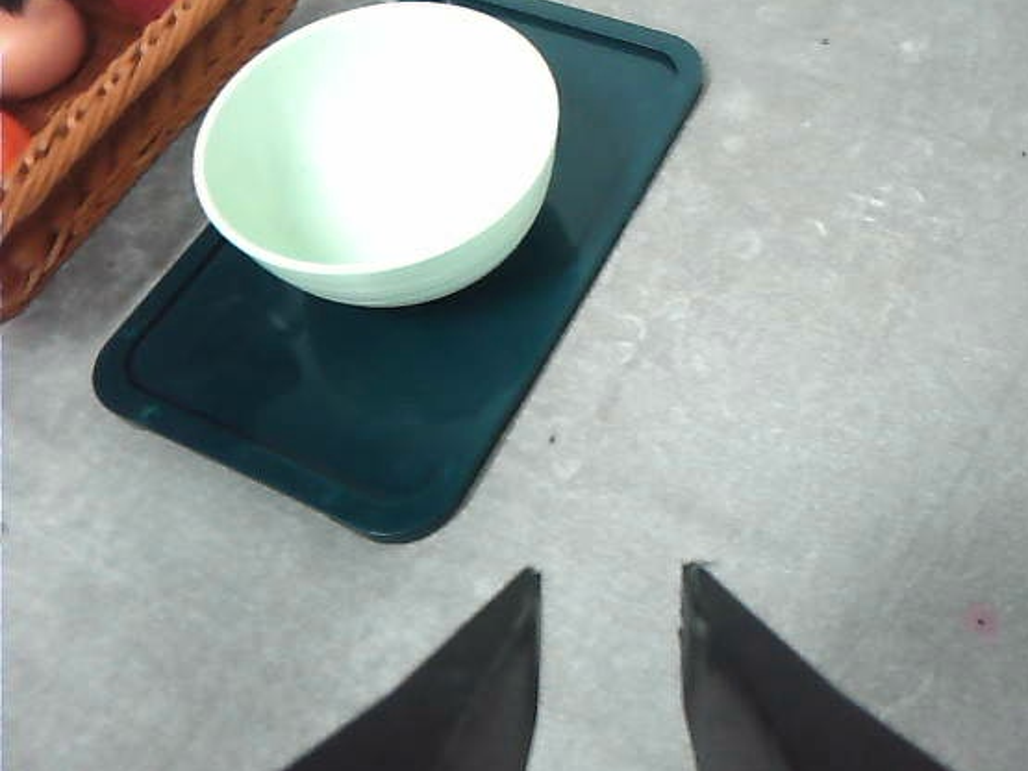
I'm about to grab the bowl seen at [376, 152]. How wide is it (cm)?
13 cm
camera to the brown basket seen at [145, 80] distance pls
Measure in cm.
34 cm
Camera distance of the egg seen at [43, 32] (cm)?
38 cm
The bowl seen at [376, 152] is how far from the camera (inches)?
14 in
